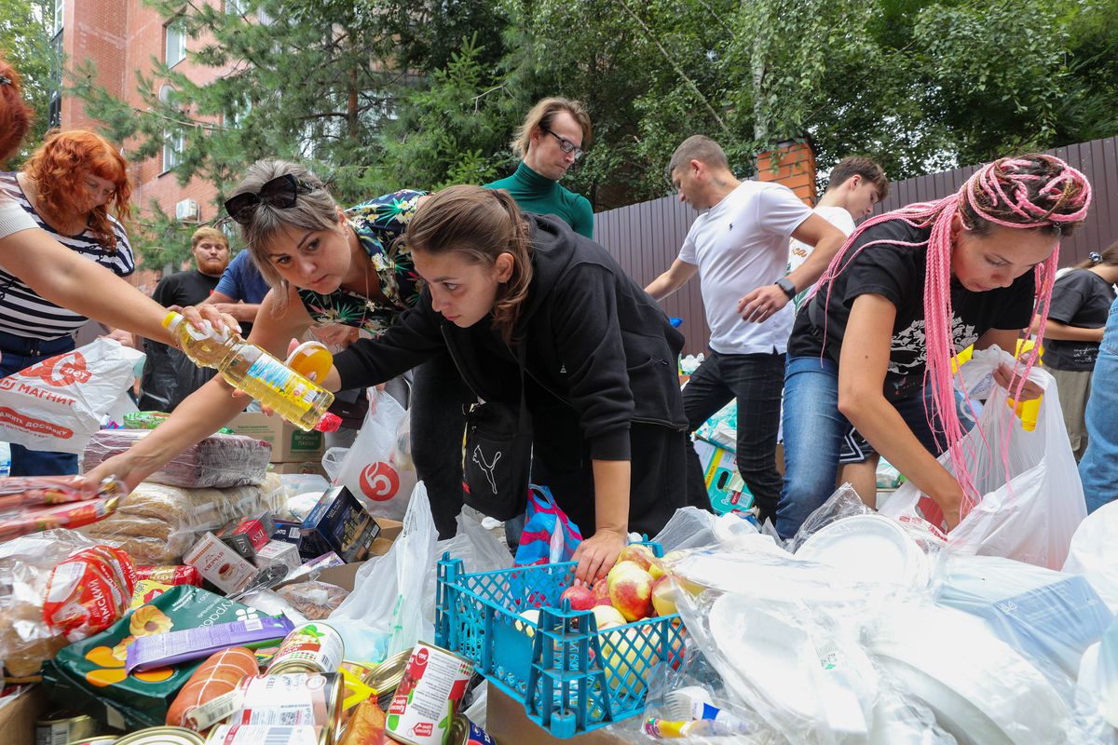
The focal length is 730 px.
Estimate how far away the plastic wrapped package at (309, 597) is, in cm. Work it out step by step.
Opposite edges: (277, 592), (349, 592)
True size ≈ 19.8 cm
Size in pixels = 349 − 277 = 72 px
Distance = focal length × true size / size in pixels = 730 × 19.8 / 72 = 200.8 cm
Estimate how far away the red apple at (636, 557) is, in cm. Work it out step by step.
Opposite edges: (618, 555), (652, 563)
True size ≈ 6.8 cm
Size in pixels = √((652 − 618)² + (563 − 555)²) = 35 px
Distance = focal length × true size / size in pixels = 730 × 6.8 / 35 = 141.8 cm
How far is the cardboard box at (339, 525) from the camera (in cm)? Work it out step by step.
Opposite edges: (299, 529), (380, 528)
True size ≈ 27.0 cm
Size in pixels = √((380 − 299)² + (529 − 528)²) = 81 px
Distance = focal length × true size / size in pixels = 730 × 27.0 / 81 = 243.3 cm
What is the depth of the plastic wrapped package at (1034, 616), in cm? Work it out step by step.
Opposite edges: (948, 558), (1081, 658)
True size ≈ 24.3 cm
Size in pixels = √((1081 − 948)² + (658 − 558)²) = 166 px
Distance = focal length × true size / size in pixels = 730 × 24.3 / 166 = 106.9 cm
